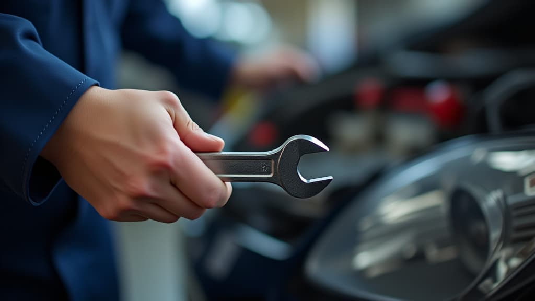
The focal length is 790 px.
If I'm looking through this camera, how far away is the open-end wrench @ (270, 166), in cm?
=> 50
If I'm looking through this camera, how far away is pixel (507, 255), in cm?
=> 55
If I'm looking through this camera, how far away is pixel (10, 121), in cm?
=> 52
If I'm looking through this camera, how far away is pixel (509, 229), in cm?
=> 56
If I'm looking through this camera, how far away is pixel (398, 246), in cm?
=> 64
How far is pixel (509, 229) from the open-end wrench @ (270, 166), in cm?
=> 19
